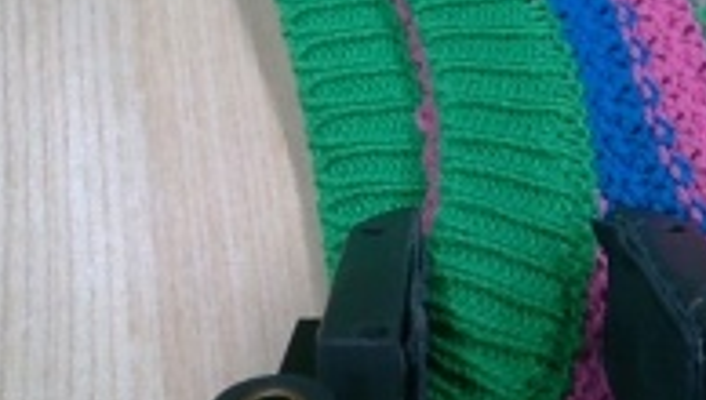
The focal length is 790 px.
The ribbed hem at (467, 70) lies at roughly 104 millimeters from the camera.
Looking at the spot at (52, 187) and the spot at (638, 383), the one further back is the spot at (52, 187).
The depth gap between the spot at (307, 387) and the farther spot at (114, 318) is 50 millimeters.
